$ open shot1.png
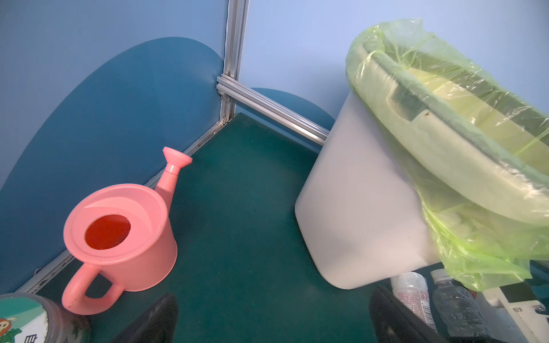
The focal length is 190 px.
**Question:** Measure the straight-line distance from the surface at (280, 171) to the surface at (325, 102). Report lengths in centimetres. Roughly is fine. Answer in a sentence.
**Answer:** I'd say 19 cm.

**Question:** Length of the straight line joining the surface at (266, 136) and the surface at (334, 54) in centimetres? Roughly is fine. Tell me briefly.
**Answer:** About 24 cm.

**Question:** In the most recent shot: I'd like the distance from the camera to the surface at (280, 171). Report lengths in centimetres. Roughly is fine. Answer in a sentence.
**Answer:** I'd estimate 48 cm.

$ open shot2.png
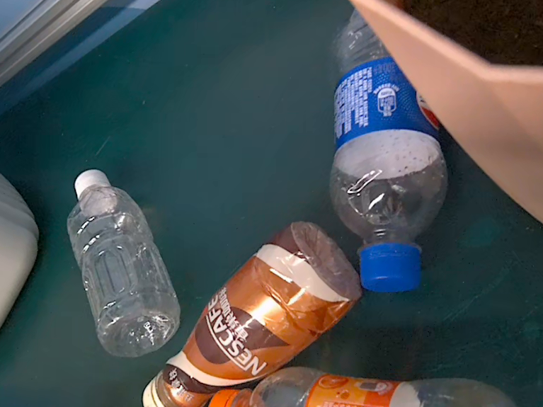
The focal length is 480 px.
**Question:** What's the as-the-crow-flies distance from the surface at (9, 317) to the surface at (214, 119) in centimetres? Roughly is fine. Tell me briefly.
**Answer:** approx 30 cm

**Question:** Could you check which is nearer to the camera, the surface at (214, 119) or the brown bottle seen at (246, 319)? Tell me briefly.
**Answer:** The brown bottle seen at (246, 319).

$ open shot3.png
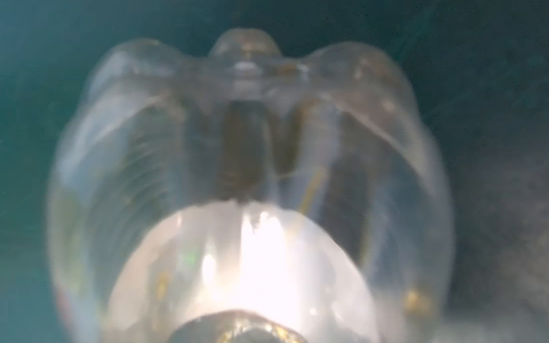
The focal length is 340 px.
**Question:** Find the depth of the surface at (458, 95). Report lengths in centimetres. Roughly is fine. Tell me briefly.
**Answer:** Depth: 9 cm.

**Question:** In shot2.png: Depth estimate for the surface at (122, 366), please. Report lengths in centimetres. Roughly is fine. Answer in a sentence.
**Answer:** It's about 37 cm away.

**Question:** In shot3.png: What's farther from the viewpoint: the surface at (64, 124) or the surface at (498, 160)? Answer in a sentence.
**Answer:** It's the surface at (64, 124).

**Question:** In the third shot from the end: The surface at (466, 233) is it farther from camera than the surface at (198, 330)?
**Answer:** no

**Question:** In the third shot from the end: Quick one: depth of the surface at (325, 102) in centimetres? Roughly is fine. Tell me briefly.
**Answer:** Around 47 cm.

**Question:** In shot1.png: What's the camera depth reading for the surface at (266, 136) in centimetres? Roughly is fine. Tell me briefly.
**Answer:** Depth: 54 cm.

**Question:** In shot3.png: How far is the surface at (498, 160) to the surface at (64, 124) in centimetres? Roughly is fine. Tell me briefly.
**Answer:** 15 cm or so.

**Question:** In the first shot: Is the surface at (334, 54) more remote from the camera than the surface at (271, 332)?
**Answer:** yes

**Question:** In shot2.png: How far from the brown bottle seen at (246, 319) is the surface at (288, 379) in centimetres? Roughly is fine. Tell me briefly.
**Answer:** roughly 4 cm

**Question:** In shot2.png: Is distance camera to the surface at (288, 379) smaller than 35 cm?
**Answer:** yes

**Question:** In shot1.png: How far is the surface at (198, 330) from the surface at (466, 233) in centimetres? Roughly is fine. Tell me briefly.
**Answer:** Estimated: 32 cm.

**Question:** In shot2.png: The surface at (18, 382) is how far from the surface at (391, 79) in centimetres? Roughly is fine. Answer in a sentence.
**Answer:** My estimate is 42 cm.

